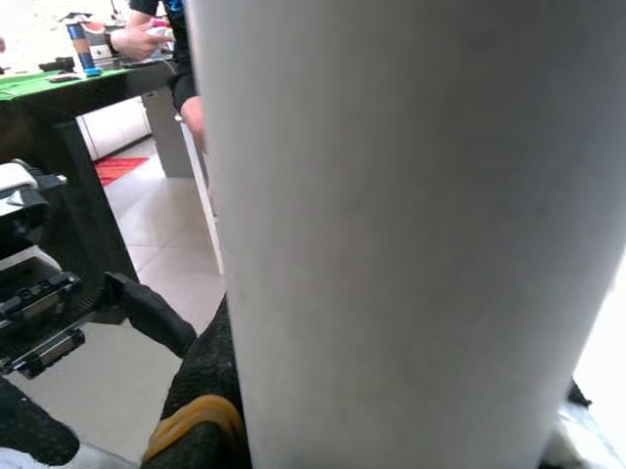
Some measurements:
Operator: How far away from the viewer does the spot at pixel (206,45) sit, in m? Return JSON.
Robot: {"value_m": 0.050}
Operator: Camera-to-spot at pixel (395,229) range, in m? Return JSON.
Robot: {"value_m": 0.046}
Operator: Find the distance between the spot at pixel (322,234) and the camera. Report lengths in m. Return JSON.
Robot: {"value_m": 0.049}
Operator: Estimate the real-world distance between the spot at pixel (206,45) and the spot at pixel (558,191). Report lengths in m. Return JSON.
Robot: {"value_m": 0.046}
